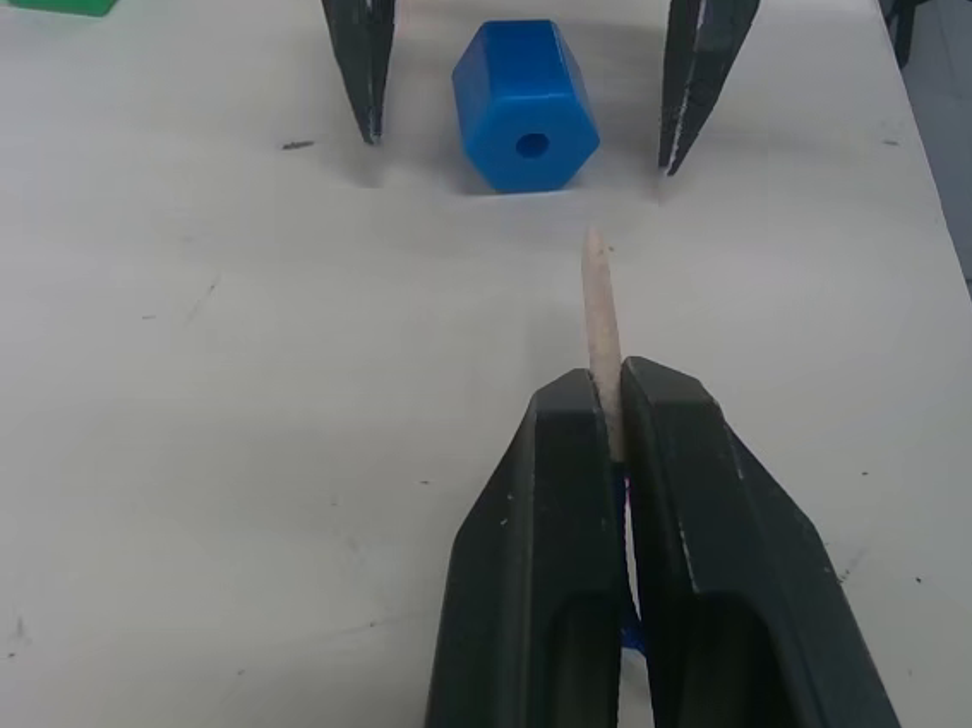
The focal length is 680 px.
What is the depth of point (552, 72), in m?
0.147
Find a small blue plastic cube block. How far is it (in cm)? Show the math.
Location: (523, 110)
Endpoints: (496, 21), (545, 191)
Span in pixels = sqrt((545 - 496)**2 + (191 - 21)**2) = 177 px
True span ~ 4.0 cm
Depth = focal length * true span / span in pixels = 680 * 4.0 / 177 = 15.4 cm
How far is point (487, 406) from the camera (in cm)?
12.8
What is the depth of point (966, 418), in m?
0.135
